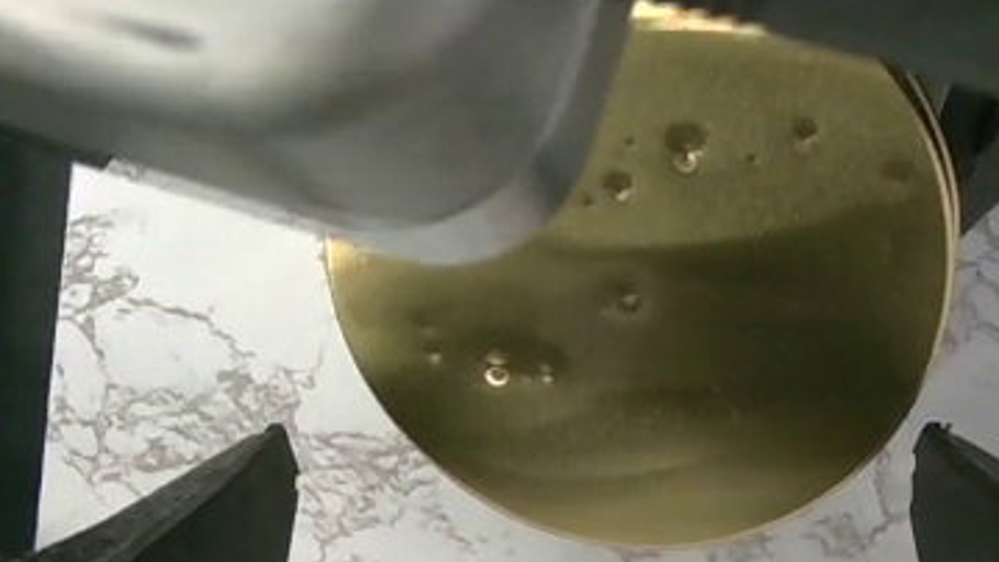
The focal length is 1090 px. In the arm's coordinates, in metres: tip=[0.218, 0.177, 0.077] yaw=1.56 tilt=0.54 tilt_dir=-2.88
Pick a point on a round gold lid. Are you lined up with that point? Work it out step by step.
Round gold lid: at (666, 374)
Going straight down, the gripper lands at: (601, 474)
Offset right in the picture ≈ 0.009 m
Offset up in the picture ≈ 0.015 m
Picture right, in the arm's axes = (cos(yaw), sin(yaw)) = (cos(1.56), sin(1.56)) = (0.011, 1.000)
Picture up, in the arm's axes = (-sin(yaw), cos(yaw)) = (-1.000, 0.011)
Move = offset right × picture right + offset up × picture up = 0.009 × (0.011, 1.000) + 0.015 × (-1.000, 0.011) = (-0.015, 0.009) m
Goal = tip + move = (0.218, 0.177) + (-0.015, 0.009) = (0.203, 0.186) m
Length of the move = √((-0.015)² + 0.009²) = 0.017 m
Lined up (within 0.02 m)? 0.017 < 0.02, so yes
